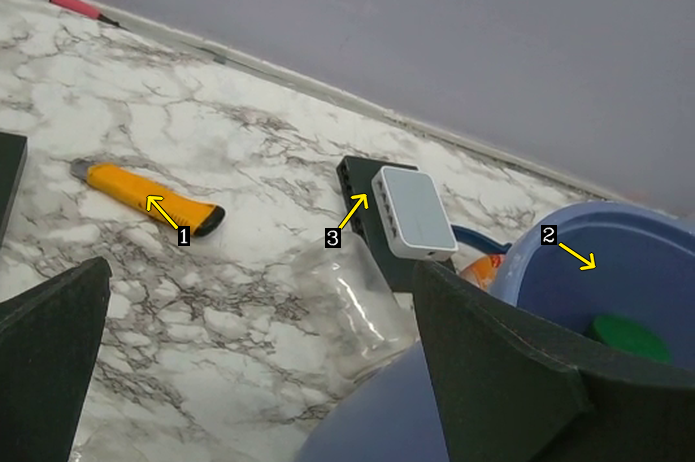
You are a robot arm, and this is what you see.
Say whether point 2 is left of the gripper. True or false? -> False.
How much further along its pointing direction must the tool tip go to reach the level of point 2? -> Approximately 6.7 cm.
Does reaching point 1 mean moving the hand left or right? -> Left, judging by the image.
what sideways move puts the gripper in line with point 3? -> 9.4 cm right, more or less.
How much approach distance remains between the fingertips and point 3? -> Roughly 28.2 cm ahead of the tips.
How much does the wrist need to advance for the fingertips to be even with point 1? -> 21.6 cm ahead.
